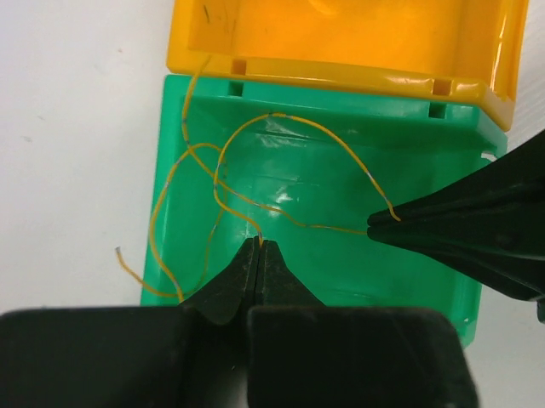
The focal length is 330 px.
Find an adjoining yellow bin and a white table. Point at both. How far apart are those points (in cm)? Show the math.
Adjoining yellow bin: at (341, 34), depth ≈ 21.6 cm
White table: at (68, 127), depth ≈ 24.1 cm
Offset in the image plane ≈ 20.1 cm
Depth offset = 24.1 − 21.6 = 2.5 cm
Distance = √(offset in the image plane² + depth offset²) = √(20.1² + 2.5²) = 20.3 cm
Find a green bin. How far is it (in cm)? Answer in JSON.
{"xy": [392, 153], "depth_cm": 21.7}
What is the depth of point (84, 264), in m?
0.244
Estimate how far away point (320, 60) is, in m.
0.218
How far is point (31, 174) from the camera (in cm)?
24.5
